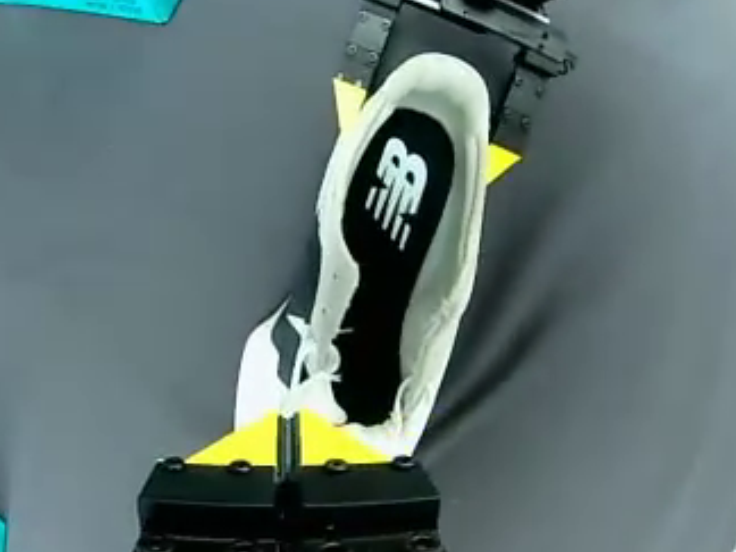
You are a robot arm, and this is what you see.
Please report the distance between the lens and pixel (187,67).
29.7 cm.
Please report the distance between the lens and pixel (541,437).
30.8 cm.
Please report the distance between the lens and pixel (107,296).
28.6 cm.
